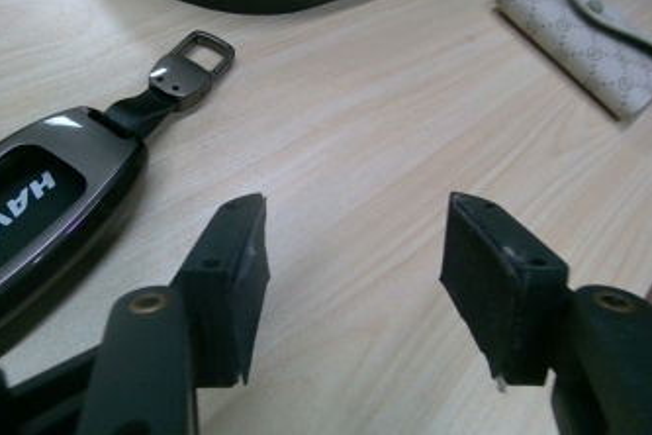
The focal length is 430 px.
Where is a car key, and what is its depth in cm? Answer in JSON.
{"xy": [2, 226], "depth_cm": 11.7}
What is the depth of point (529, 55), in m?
0.255
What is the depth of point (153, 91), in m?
0.157
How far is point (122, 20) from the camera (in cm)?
18.0
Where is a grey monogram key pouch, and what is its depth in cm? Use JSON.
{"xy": [619, 65], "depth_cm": 23.9}
